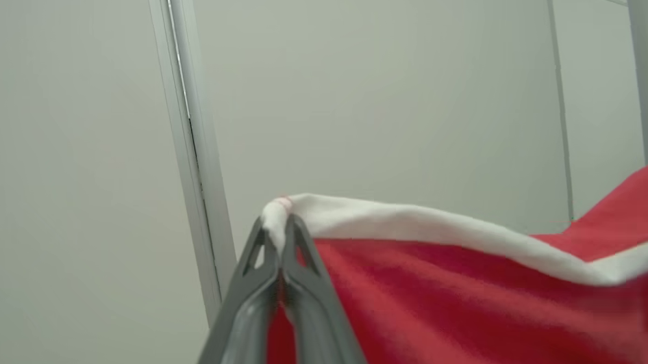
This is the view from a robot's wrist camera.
**Question:** Could you tell me how far apart the spot at pixel (x=201, y=287) and the spot at pixel (x=246, y=138) really are?
A. 60 cm B. 12 cm C. 27 cm
**Answer:** C

**Question:** The spot at pixel (x=357, y=75) is it farther from camera than the spot at pixel (x=246, y=138)?
A. No B. Yes
**Answer:** B

**Question:** does the spot at pixel (x=36, y=69) sit closer to the lens than the spot at pixel (x=462, y=7) does
A. No B. Yes
**Answer:** B

**Question:** From the camera's point of view, is the spot at pixel (x=415, y=113) more than 200 cm away?
A. No B. Yes
**Answer:** A

**Question:** Can you tell me whether the spot at pixel (x=23, y=103) or the spot at pixel (x=201, y=287) is closer to the camera?
A. the spot at pixel (x=23, y=103) B. the spot at pixel (x=201, y=287)
**Answer:** A

**Question:** How far does the spot at pixel (x=36, y=69) sit from the spot at pixel (x=462, y=7)?
A. 42 cm B. 29 cm C. 62 cm D. 90 cm
**Answer:** D

